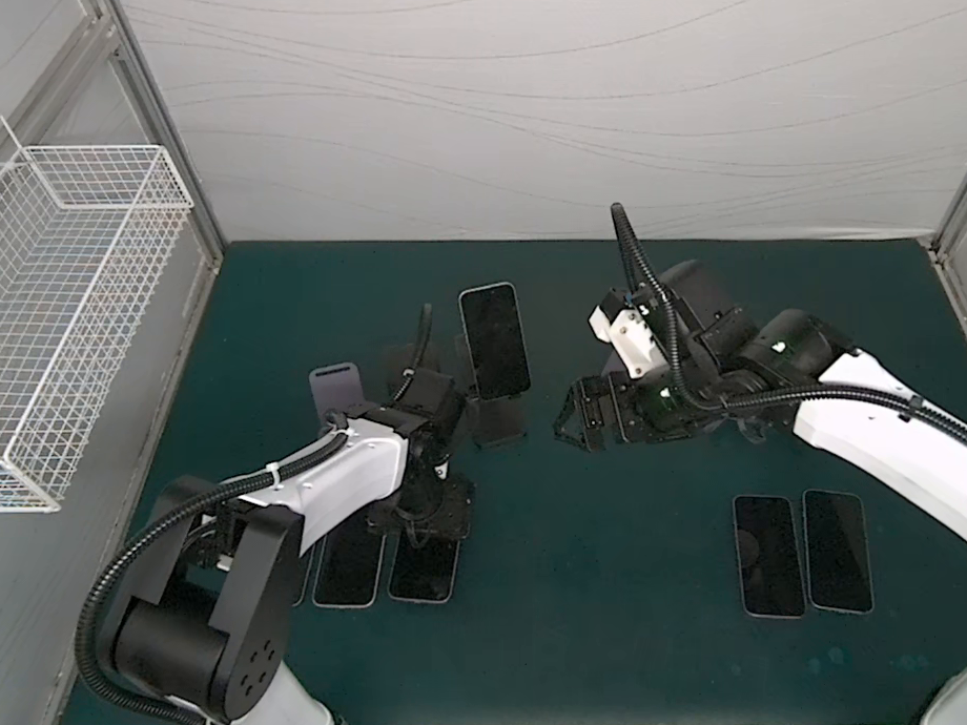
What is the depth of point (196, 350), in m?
1.129
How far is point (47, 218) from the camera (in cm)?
80.8
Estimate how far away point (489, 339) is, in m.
0.960
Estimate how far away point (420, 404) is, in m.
0.763
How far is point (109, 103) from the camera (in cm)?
99.5
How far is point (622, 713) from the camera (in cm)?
79.8
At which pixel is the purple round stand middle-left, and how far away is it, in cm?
(335, 388), 94.7 cm
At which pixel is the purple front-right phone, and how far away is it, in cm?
(766, 529), 92.2 cm
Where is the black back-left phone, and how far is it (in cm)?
(493, 319), 95.0 cm
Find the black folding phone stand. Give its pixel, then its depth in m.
(409, 360), 0.957 m
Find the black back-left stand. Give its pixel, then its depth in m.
(493, 421), 1.022 m
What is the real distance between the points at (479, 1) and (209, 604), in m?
0.749
